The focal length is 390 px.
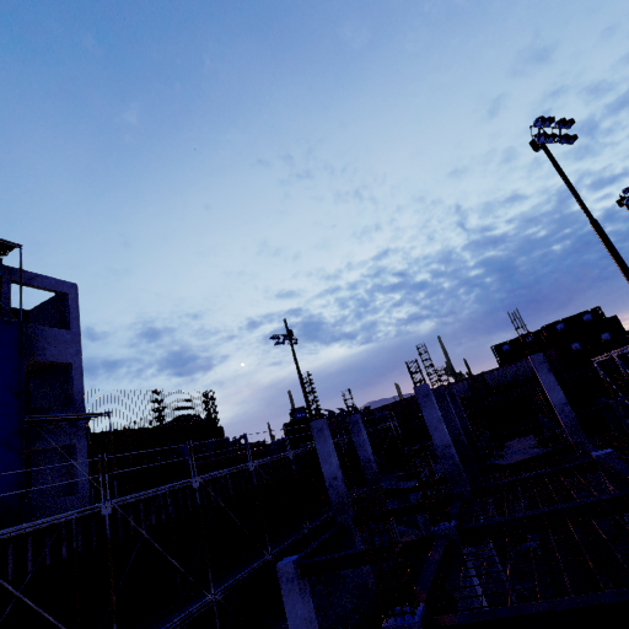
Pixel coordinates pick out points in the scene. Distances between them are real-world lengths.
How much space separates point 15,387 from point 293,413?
29.7 metres

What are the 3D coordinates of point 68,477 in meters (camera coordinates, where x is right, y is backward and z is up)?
(-11.85, -19.48, -7.78)

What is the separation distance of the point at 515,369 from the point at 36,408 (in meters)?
43.2

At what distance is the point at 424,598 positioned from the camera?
7.46 m

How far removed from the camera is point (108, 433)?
2083 cm

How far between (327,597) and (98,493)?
11.8 meters

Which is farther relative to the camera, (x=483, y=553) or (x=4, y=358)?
(x=4, y=358)

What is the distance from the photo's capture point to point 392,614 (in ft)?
21.6

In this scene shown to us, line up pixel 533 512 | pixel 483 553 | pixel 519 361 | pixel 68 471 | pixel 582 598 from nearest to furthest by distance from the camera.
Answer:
pixel 582 598
pixel 533 512
pixel 483 553
pixel 68 471
pixel 519 361

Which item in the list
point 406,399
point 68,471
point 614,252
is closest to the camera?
point 614,252

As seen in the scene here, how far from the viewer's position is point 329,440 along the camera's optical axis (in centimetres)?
1815

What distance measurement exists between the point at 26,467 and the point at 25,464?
0.46ft

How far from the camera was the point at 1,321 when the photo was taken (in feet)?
53.3

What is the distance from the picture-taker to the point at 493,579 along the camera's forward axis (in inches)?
571

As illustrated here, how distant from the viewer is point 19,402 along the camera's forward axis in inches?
621

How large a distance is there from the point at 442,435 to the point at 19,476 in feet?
52.8

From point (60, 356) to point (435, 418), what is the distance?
59.5 feet

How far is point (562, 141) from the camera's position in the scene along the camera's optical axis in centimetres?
2013

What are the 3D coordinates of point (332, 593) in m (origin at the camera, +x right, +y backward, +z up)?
(0.86, -19.60, -13.15)

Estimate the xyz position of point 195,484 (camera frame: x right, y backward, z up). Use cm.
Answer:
(-464, -1592, -662)

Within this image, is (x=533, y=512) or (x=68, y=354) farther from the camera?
(x=68, y=354)

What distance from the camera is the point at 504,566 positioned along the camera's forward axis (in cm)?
1929

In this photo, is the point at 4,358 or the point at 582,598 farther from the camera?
the point at 4,358
